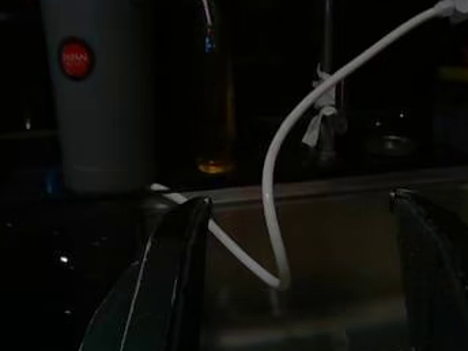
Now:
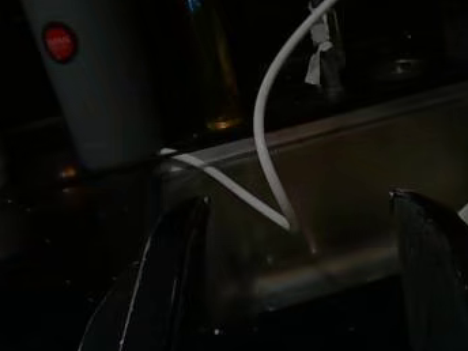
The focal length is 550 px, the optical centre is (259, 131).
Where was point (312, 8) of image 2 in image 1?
[322, 73]
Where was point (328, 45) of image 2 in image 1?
[332, 110]
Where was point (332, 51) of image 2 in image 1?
[335, 116]
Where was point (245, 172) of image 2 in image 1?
[230, 220]
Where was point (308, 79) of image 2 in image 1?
[305, 139]
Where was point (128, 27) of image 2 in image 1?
[146, 57]
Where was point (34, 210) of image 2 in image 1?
[17, 226]
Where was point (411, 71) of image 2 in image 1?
[400, 148]
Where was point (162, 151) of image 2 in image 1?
[152, 186]
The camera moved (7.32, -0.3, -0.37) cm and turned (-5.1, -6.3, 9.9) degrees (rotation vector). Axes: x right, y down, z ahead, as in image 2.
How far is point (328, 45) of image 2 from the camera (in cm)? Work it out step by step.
Match in image 1: (332, 110)
Lens distortion: small
Without the rotation = (332, 110) rotated by (5.1, 6.3, -9.9) degrees = (386, 42)
Disparity in x = 386 - 328 = 58 px
Pixels from centre = 386 - 259 = 127 px
Depth = (focal length × move right - pixels from centre × move ahead) / disparity = (550 × 7.32 - 127 × (-0.37)) / 58 = (4026 - (-46.99)) / 58 = 4072.99 / 58 = 70.2 cm
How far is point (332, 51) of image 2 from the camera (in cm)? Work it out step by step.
Match in image 1: (335, 116)
Lens distortion: small
Without the rotation = (335, 116) rotated by (5.1, 6.3, -9.9) degrees = (390, 48)
Disparity in x = 390 - 332 = 58 px
Pixels from centre = 390 - 259 = 131 px
Depth = (focal length × move right - pixels from centre × move ahead) / disparity = (550 × 7.32 - 131 × (-0.37)) / 58 = (4026 - (-48.47)) / 58 = 4074.47 / 58 = 70.2 cm
